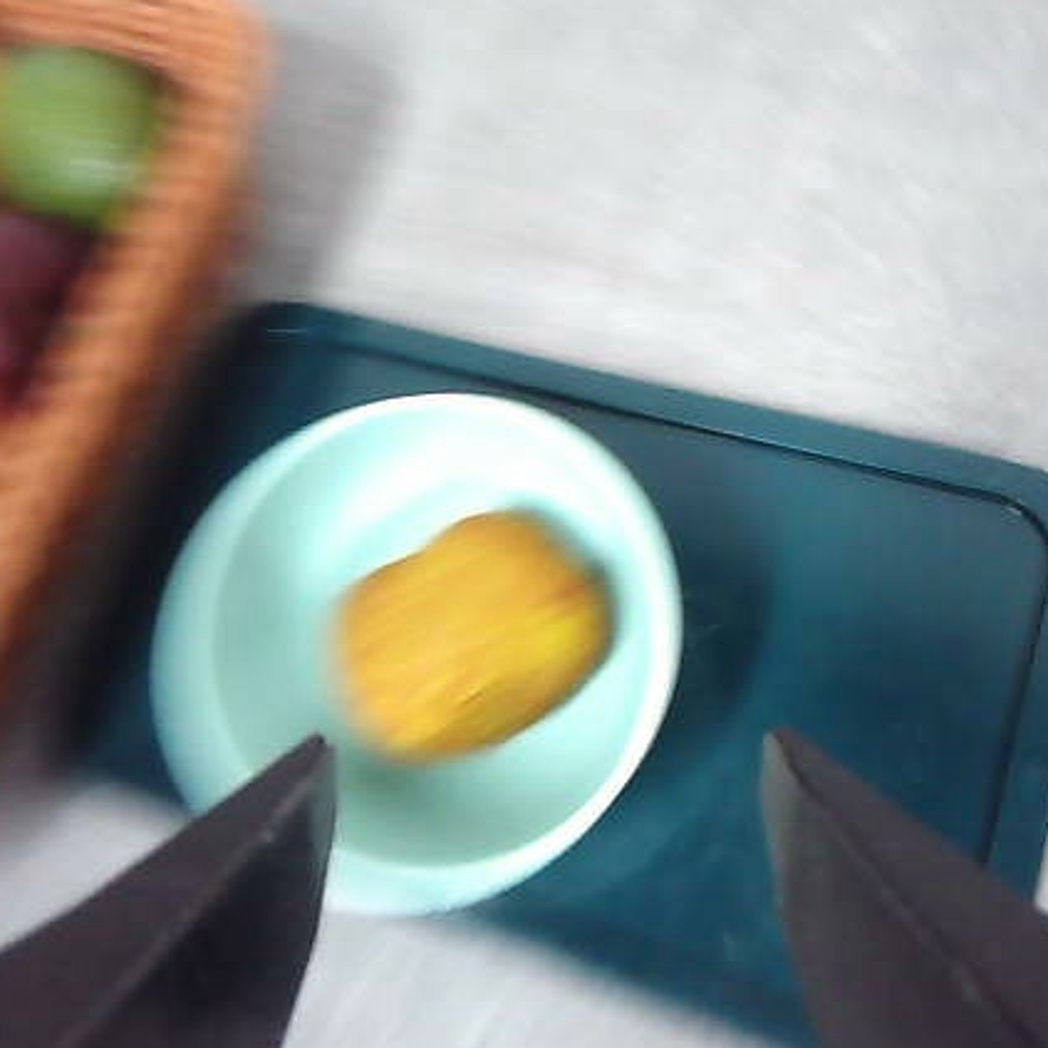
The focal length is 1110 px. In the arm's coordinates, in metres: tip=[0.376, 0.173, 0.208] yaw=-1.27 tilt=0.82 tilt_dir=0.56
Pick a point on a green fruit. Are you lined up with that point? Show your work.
Green fruit: at (70, 110)
Where the gripper would land if lowered straight down: (724, 896)
Gap right in the image ~ -0.167 m
Gap up in the image ~ 0.210 m
Image right, in the arm's axes = (cos(yaw), sin(yaw)) = (cos(-1.27), sin(-1.27)) = (0.296, -0.955)
Image up, in the arm's axes = (-sin(yaw), cos(yaw)) = (0.955, 0.296)
Move = gap right * image right + gap up * image up = -0.167 * (0.296, -0.955) + 0.210 * (0.955, 0.296) = (0.151, 0.222) m
New position = tip + move = (0.376, 0.173) + (0.151, 0.222) = (0.527, 0.395) m
Distance to move = sqrt(0.151**2 + 0.222**2) = 0.268 m
Lined up (within 0.02 m)? 0.268 >= 0.02, so no
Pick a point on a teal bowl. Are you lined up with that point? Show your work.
Teal bowl: at (362, 486)
Where the gripper would land if lowered straight down: (724, 896)
Gap right in the image ~ -0.090 m
Gap up in the image ~ 0.104 m
Image right, in the arm's axes = (cos(yaw), sin(yaw)) = (cos(-1.27), sin(-1.27)) = (0.296, -0.955)
Image up, in the arm's axes = (-sin(yaw), cos(yaw)) = (0.955, 0.296)
Move = gap right * image right + gap up * image up = -0.090 * (0.296, -0.955) + 0.104 * (0.955, 0.296) = (0.073, 0.117) m
New position = tip + move = (0.376, 0.173) + (0.073, 0.117) = (0.449, 0.290) m
Distance to move = sqrt(0.073**2 + 0.117**2) = 0.138 m
Lined up (within 0.02 m)? 0.138 >= 0.02, so no
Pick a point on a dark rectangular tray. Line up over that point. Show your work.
Dark rectangular tray: at (890, 593)
Where the gripper would land if lowered straight down: (724, 896)
Gap right in the image ~ 0.049 m
Gap up in the image ~ 0.076 m
Image right, in the arm's axes = (cos(yaw), sin(yaw)) = (cos(-1.27), sin(-1.27)) = (0.296, -0.955)
Image up, in the arm's axes = (-sin(yaw), cos(yaw)) = (0.955, 0.296)
Move = gap right * image right + gap up * image up = 0.049 * (0.296, -0.955) + 0.076 * (0.955, 0.296) = (0.087, -0.024) m
New position = tip + move = (0.376, 0.173) + (0.087, -0.024) = (0.463, 0.149) m
Distance to move = sqrt(0.087**2 + (-0.024)**2) = 0.090 m
Lined up to begin with (within 0.02 m)? 0.090 >= 0.02, so no
